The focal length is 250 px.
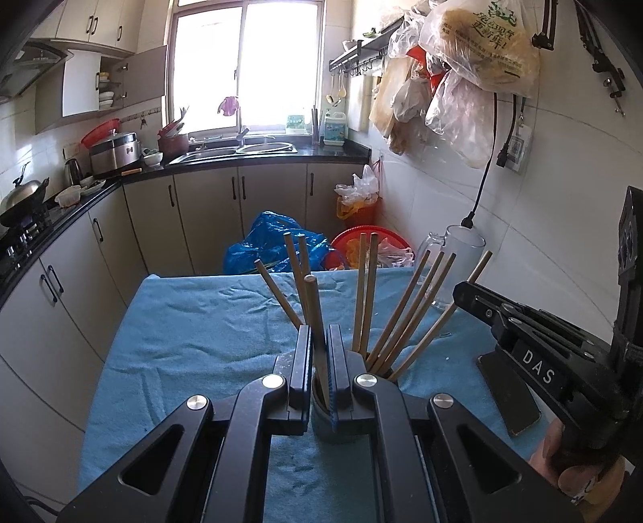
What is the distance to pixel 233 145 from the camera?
147.9 centimetres

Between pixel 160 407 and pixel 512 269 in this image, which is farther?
pixel 512 269

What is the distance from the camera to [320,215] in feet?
4.63

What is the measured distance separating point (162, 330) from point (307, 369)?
1.236ft

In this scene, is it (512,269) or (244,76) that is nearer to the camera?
(512,269)

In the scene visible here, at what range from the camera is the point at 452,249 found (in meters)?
0.38

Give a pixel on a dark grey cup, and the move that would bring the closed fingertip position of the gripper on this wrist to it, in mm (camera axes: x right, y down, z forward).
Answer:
(322, 419), offset (3, 116, 84)

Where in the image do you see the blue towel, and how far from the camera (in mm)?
[193,333], 355 mm

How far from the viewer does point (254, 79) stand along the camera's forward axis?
1358mm

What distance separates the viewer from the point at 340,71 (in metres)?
1.26

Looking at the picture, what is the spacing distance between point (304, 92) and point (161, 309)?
69.37 inches

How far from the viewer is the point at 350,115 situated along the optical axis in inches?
53.73

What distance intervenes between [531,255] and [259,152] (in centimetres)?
129.9

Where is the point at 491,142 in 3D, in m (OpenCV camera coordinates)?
(0.424, -0.309, 0.441)

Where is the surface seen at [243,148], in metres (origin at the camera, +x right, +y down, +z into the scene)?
(-0.475, -0.746, 1.366)

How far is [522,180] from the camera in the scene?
393 mm

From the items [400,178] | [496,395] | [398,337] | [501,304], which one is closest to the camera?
[501,304]

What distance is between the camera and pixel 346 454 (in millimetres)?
229

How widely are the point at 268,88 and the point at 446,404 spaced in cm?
195.8
